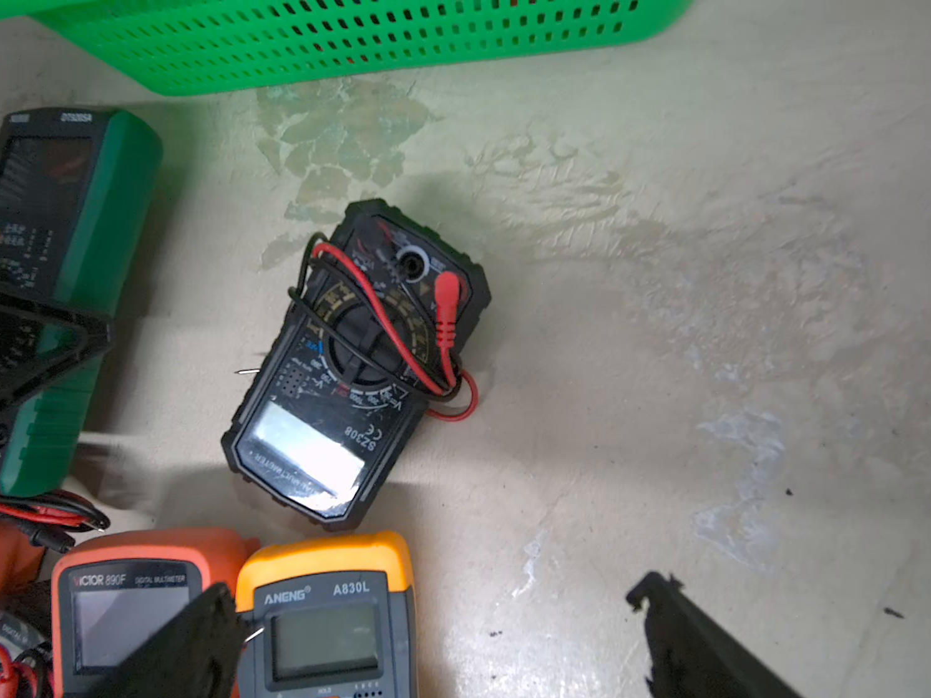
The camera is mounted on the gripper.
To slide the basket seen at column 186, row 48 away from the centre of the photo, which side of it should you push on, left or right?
right

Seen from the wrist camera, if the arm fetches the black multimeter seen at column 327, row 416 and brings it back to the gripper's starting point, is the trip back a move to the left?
no

